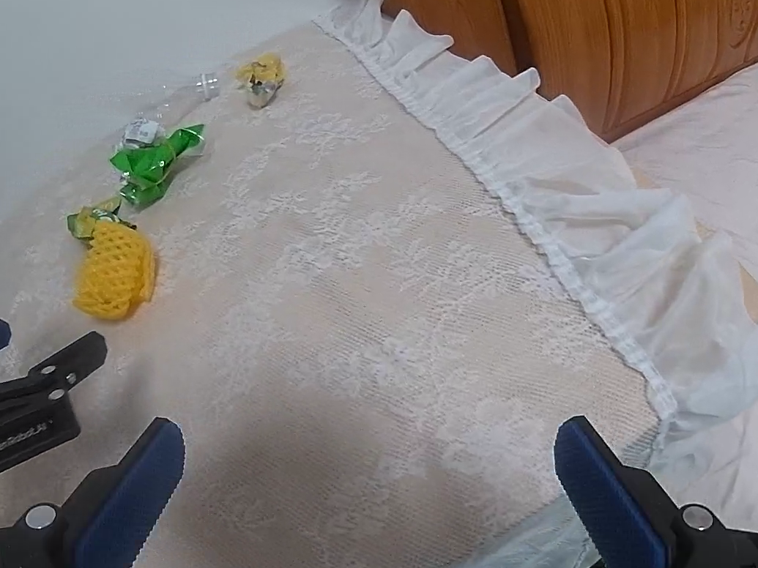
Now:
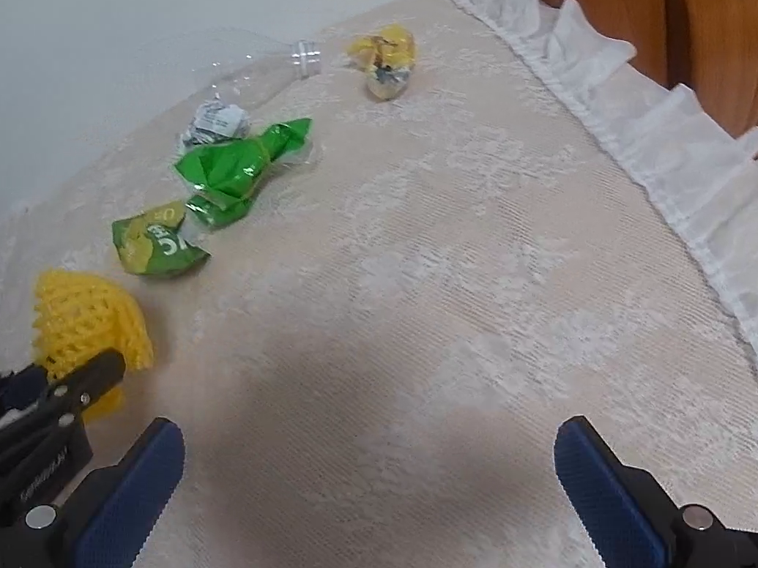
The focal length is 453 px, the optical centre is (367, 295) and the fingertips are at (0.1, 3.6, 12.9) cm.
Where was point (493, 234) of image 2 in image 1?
[320, 178]
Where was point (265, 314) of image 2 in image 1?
[171, 255]
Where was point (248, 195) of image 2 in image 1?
[161, 180]
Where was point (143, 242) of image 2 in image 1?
[89, 220]
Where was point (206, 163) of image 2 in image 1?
[131, 159]
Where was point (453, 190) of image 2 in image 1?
[298, 157]
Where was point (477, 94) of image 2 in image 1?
[325, 93]
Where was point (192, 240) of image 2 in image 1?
[124, 218]
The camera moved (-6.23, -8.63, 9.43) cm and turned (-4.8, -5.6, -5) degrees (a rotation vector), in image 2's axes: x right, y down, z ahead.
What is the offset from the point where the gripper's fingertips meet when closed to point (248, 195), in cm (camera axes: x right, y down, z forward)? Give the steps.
In image 1: (161, 180)
Lens distortion: too large to triangulate
Estimated depth: about 29.0 cm
Right of the camera: about -8.0 cm
Down from the camera: about -6.7 cm
From the fingertips = (right, down, depth) - fingertips = (-8.0, -6.7, 29.0) - (0.1, 3.6, 12.9) = (-8.1, -10.3, 16.1) cm
Would closing now pinch that exact spot? no
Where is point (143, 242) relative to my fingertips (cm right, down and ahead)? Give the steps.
In image 1: (89, 220)
Lens distortion: too large to triangulate
Estimated depth: about 28.4 cm
Right of the camera: about -15.5 cm
Down from the camera: about -3.7 cm
From the fingertips = (right, down, depth) - fingertips = (-15.5, -3.7, 28.4) - (0.1, 3.6, 12.9) = (-15.6, -7.3, 15.5) cm
Would closing now pinch that exact spot? no
